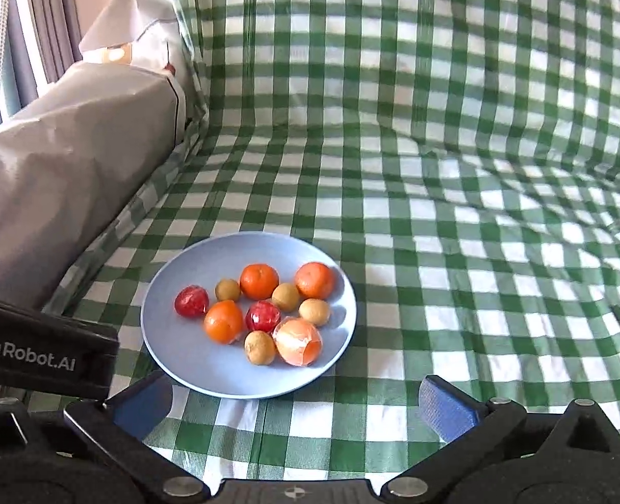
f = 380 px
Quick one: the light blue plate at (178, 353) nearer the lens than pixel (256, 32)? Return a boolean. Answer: true
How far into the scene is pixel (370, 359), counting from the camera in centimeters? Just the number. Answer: 32.5
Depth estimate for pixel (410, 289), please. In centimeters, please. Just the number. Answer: 39.5
